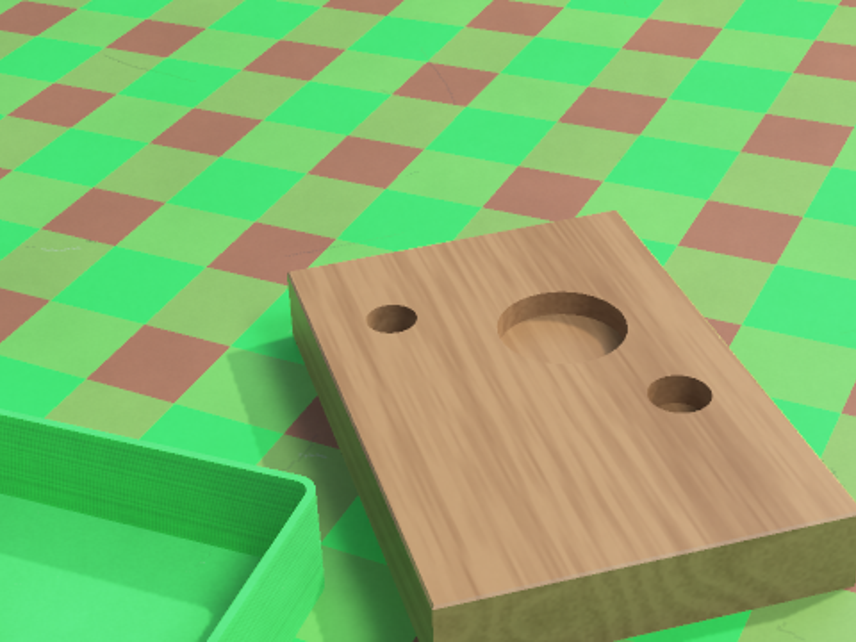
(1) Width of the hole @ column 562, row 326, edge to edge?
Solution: 27 mm
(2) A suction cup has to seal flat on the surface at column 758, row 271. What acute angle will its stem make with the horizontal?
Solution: 90°
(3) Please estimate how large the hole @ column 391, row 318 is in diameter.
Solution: 11 mm
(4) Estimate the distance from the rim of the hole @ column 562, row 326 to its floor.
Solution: 6 mm
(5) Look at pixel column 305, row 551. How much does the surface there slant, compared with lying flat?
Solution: 90°
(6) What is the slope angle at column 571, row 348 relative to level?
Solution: 0°
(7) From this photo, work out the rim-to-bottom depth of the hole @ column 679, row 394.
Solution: 7 mm
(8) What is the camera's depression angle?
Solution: 34°
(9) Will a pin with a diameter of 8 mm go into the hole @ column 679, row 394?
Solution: yep
